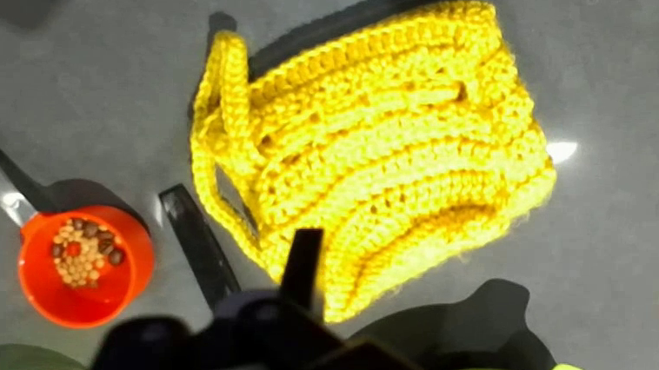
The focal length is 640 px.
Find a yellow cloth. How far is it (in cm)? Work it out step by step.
Pixel: (376, 146)
Opposite edges: (205, 208), (518, 79)
Size in the image = sqrt((518 - 205)^2 + (208 - 79)^2) = 339 px
Physical size ≈ 18.9 cm
Distance from the camera = focal length * physical size / size in the image = 640 * 18.9 / 339 = 35.7 cm
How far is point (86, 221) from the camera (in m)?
0.357
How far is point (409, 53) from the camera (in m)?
0.324
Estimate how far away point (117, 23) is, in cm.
33.6
